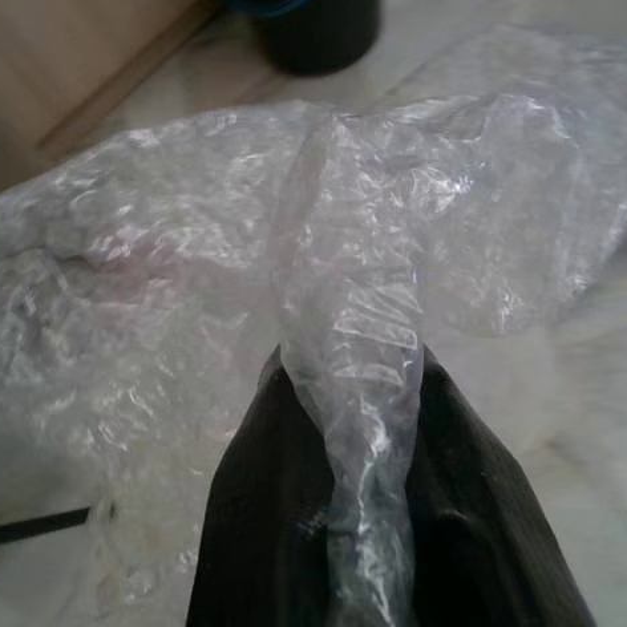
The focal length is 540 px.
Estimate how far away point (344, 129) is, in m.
0.094
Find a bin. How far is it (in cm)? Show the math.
Location: (322, 23)
Endpoints: (254, 33), (379, 33)
Apparent size = 379 - 254 = 125 px
Actual size ~ 21.2 cm
Depth = focal length * actual size / apparent size = 540 * 21.2 / 125 = 91.6 cm
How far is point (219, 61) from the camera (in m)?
1.000
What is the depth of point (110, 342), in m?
0.136
